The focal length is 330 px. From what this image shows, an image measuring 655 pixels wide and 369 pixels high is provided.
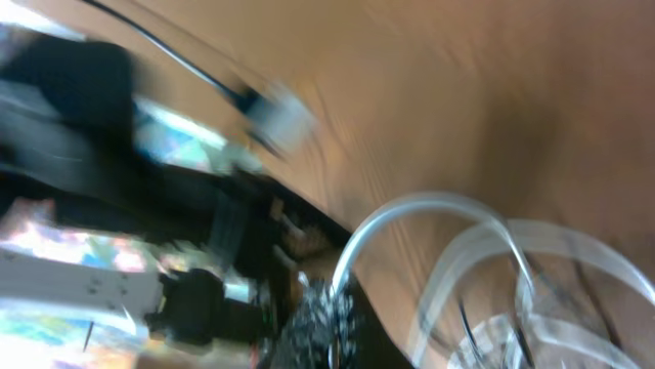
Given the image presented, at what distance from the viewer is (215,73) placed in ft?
2.571

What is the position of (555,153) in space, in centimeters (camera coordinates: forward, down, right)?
(24.3, -2.2, 17.0)

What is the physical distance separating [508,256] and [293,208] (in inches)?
6.30

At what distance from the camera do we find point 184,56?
751mm

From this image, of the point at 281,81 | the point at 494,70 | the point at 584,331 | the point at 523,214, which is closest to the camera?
the point at 584,331

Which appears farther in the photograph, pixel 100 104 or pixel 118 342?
pixel 118 342

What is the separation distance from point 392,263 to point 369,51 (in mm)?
412

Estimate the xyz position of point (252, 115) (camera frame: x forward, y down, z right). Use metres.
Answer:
(0.234, -0.048, -0.051)

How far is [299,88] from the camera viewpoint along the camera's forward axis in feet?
2.750

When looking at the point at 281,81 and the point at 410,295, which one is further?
the point at 281,81

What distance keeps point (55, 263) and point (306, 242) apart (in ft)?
0.987

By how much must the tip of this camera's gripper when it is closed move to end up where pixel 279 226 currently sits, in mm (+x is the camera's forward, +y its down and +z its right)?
(120, -7, -29)

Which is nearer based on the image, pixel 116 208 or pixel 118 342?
pixel 116 208

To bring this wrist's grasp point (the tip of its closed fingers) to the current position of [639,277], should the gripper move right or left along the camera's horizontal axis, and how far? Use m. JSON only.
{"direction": "right", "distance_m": 0.170}

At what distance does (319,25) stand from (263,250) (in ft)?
2.230

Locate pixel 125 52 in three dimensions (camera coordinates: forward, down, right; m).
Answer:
(0.171, -0.067, -0.103)

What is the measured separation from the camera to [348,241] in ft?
0.824

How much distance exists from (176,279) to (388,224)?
25.8 centimetres

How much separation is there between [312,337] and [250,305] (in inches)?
16.28

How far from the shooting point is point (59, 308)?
336 mm

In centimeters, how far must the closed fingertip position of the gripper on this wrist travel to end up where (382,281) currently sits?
25.8

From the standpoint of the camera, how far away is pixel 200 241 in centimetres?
21.9

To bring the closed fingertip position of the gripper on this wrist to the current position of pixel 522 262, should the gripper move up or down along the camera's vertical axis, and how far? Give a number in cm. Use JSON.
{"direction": "down", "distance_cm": 2.1}

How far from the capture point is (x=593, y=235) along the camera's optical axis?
0.664 ft

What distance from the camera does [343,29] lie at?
0.770 meters

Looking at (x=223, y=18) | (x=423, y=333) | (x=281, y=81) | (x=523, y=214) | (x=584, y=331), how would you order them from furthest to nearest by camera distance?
(x=281, y=81) > (x=223, y=18) > (x=423, y=333) > (x=523, y=214) > (x=584, y=331)

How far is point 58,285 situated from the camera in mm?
343
